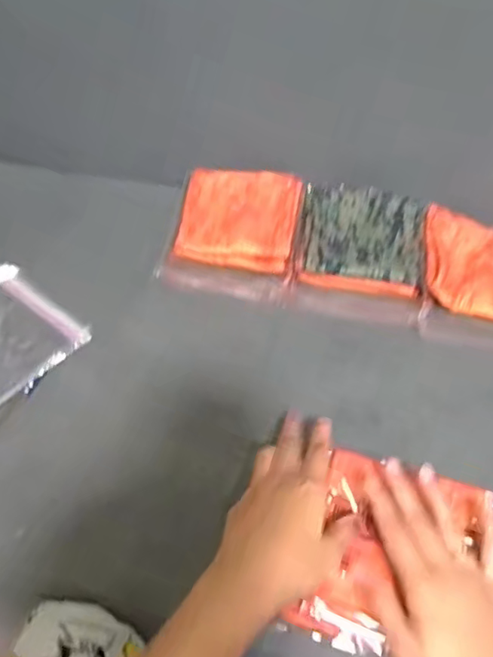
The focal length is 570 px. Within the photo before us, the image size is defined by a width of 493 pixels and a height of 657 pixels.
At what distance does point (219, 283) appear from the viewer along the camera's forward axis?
0.59 metres

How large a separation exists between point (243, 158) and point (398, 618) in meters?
0.55

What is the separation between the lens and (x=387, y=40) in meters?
0.71

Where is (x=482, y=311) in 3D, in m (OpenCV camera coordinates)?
(0.232, -0.017, 0.585)

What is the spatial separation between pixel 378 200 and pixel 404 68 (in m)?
0.21

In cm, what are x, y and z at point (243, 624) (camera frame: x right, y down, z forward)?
(-0.3, 16.5, 31.8)

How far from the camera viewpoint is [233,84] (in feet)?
2.28

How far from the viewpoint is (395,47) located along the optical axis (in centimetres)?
71.6

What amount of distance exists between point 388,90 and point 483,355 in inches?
14.69

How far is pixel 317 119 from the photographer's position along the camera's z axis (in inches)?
28.92

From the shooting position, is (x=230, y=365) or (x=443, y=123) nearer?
(x=230, y=365)

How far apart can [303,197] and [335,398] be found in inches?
9.66

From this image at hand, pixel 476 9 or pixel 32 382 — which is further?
pixel 476 9

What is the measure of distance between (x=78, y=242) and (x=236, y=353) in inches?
9.49

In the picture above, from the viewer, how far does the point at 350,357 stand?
0.54 meters

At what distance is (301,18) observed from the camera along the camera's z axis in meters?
0.70

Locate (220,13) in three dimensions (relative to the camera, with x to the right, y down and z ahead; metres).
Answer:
(-0.032, -0.367, 0.661)

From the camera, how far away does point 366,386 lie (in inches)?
20.57

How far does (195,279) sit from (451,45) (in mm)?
429

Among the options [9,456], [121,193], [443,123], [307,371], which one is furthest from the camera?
[443,123]

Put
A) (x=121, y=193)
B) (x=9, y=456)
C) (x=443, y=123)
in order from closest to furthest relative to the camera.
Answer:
(x=9, y=456) < (x=121, y=193) < (x=443, y=123)

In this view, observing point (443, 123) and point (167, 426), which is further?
point (443, 123)

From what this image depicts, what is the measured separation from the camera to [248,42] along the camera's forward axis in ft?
2.25
